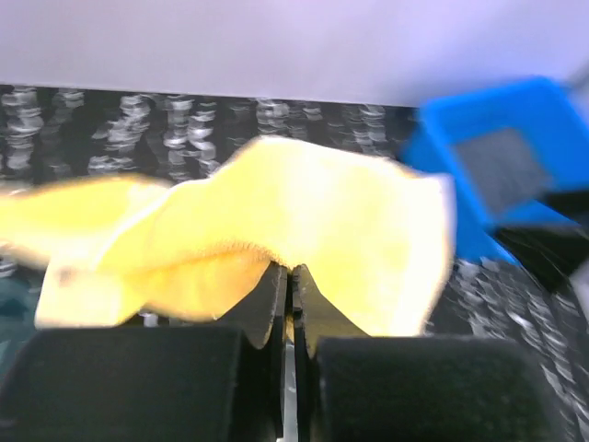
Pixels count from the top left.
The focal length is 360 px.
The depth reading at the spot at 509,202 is 73 centimeters.
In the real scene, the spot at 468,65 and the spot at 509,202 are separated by 29 centimeters, point to point.
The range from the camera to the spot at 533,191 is 76 centimeters.
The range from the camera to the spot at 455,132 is 76 centimeters.
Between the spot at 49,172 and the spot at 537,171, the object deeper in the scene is the spot at 537,171.
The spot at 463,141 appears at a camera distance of 76 centimeters.
